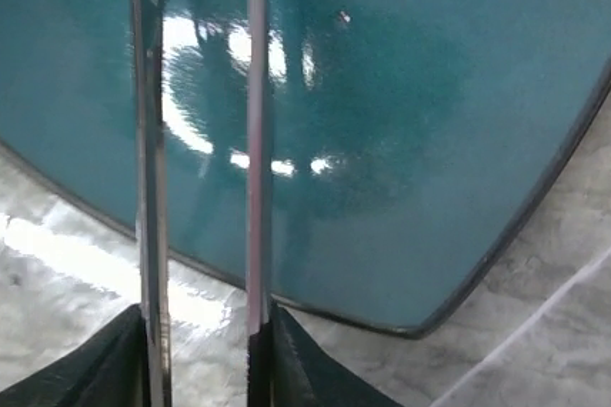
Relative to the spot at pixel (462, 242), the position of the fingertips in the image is lower.
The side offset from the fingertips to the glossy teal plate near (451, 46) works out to 2.7 inches to the right.
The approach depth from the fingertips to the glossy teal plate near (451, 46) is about 2.5 inches.
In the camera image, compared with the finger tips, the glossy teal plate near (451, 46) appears higher.
